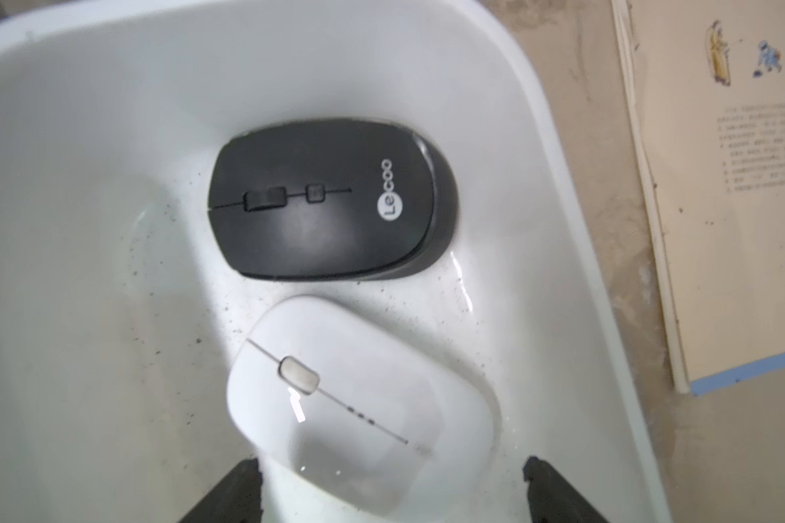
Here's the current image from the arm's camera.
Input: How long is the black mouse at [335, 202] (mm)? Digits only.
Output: 99
